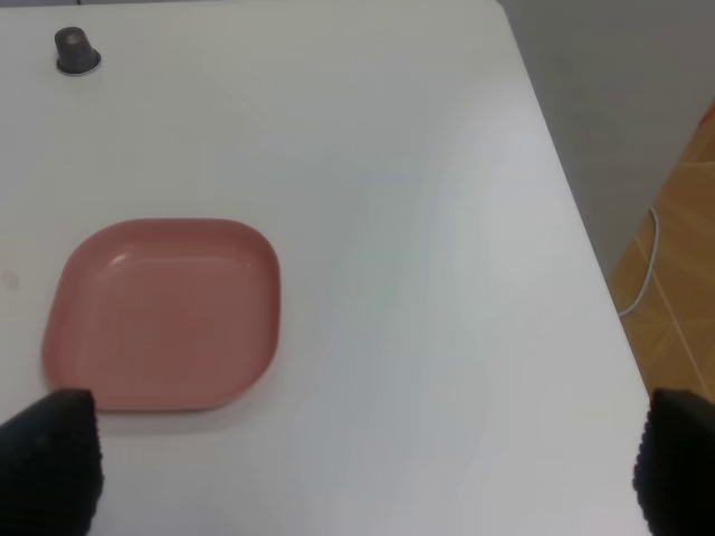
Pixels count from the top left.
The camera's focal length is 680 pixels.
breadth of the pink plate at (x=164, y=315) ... 13 cm.
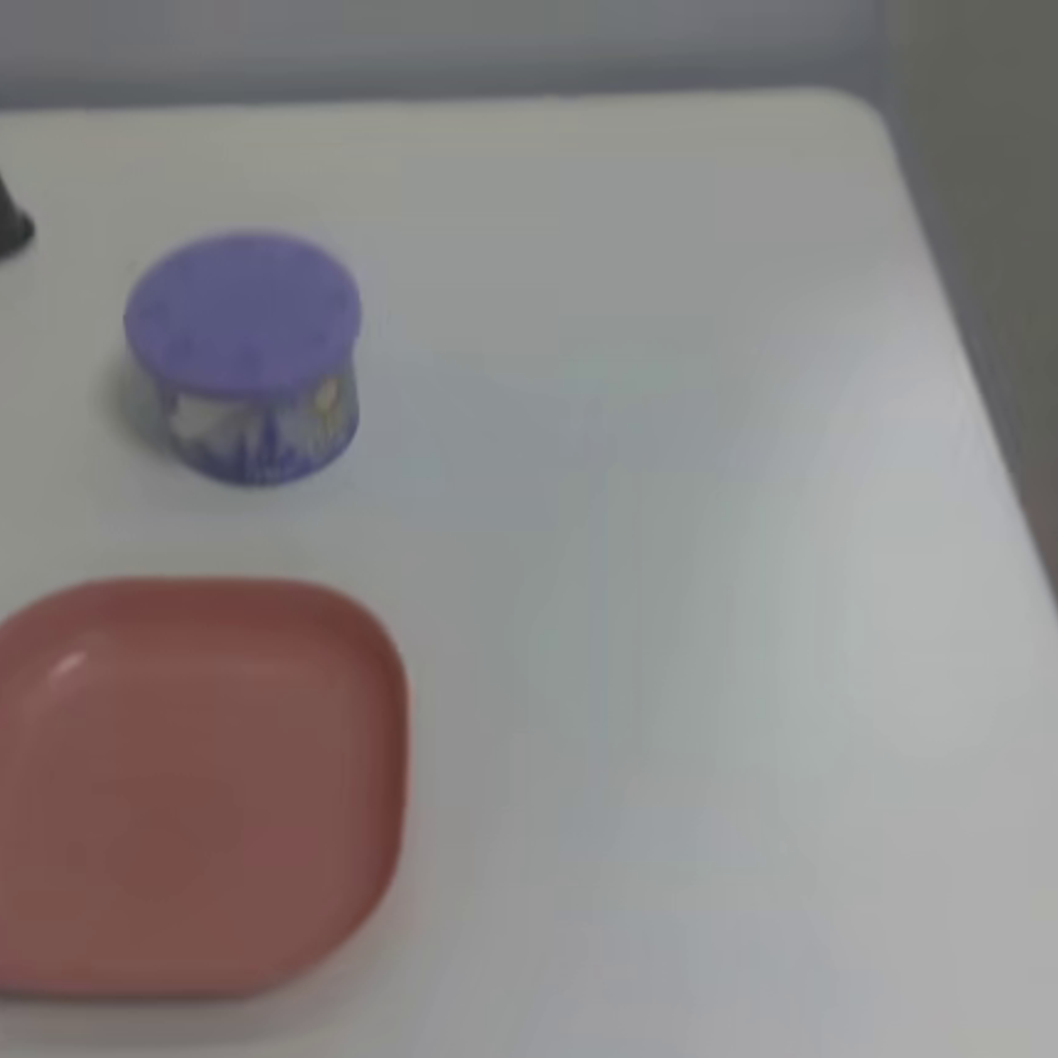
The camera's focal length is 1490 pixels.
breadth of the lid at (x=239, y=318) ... 7 cm.
